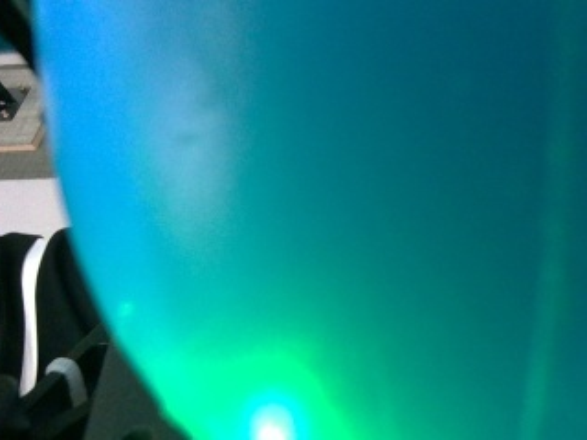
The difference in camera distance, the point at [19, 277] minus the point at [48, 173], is -99 centimetres.
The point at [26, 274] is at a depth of 35 centimetres.
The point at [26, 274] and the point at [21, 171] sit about 123 centimetres from each other.
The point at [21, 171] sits 135 centimetres from the camera.
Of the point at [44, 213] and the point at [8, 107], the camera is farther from the point at [8, 107].
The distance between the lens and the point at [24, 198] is 128 centimetres.
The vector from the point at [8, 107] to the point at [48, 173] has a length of 40 centimetres.
